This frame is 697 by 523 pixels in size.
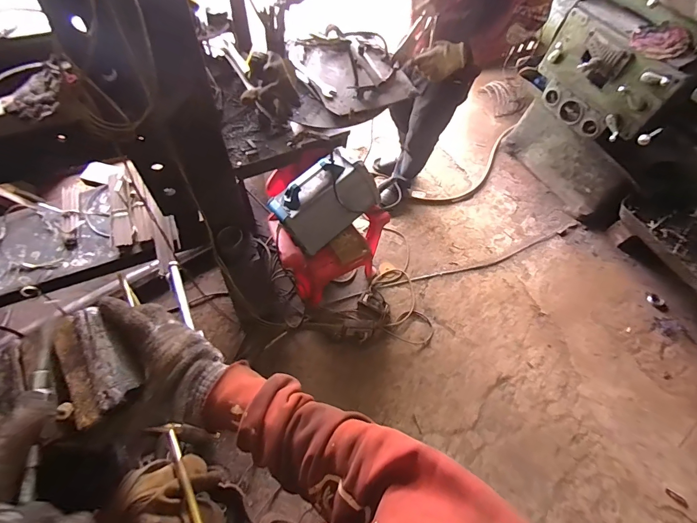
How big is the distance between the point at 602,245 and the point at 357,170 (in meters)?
1.19

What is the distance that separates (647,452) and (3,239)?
2.19 meters

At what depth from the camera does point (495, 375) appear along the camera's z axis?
1451 mm

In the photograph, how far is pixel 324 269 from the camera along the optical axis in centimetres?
141.3

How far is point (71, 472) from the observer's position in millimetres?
450

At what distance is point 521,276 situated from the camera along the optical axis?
1657mm

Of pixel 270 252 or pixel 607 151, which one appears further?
pixel 607 151

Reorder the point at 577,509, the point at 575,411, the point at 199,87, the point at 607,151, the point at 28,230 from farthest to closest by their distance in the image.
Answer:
1. the point at 607,151
2. the point at 575,411
3. the point at 577,509
4. the point at 28,230
5. the point at 199,87

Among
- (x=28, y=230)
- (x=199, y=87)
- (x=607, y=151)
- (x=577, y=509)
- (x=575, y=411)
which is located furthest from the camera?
(x=607, y=151)

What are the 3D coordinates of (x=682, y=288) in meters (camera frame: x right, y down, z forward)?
(1.383, 0.109, 1.591)

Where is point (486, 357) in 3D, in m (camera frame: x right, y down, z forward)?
(0.536, 0.371, 1.482)

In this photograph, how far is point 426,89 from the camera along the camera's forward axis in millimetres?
1312

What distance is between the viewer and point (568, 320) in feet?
5.14

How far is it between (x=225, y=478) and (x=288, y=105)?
1094 mm

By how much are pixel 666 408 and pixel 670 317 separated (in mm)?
404

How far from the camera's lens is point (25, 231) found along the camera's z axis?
43.31 inches

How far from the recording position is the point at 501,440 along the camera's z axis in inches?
52.10

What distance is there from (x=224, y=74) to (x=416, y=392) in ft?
4.07

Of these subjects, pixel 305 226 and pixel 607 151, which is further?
pixel 607 151

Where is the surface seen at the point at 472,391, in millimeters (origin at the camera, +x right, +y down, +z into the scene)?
(457, 477, 1412)

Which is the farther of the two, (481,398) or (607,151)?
(607,151)

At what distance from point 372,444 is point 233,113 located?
96.7cm

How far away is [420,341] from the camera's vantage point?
1.49 metres
